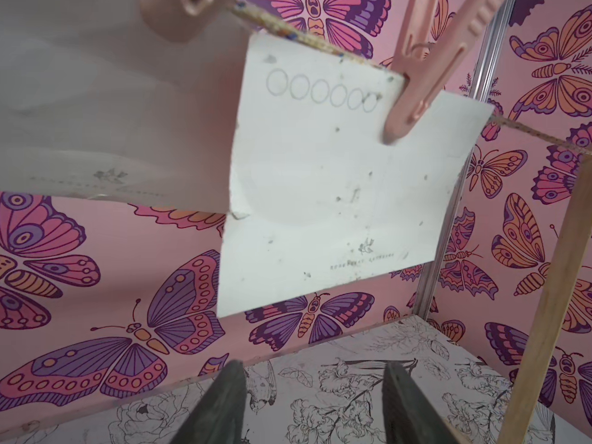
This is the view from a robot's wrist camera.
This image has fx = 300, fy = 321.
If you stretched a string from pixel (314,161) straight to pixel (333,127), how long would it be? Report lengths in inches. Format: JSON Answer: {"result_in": 0.6}
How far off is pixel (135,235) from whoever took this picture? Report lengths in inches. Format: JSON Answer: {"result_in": 17.7}
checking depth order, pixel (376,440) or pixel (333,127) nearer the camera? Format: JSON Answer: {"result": "pixel (333,127)"}
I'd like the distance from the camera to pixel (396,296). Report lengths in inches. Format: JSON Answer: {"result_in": 32.6}
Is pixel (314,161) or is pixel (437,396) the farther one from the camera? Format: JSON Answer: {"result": "pixel (437,396)"}
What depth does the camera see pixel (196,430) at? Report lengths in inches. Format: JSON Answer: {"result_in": 2.8}
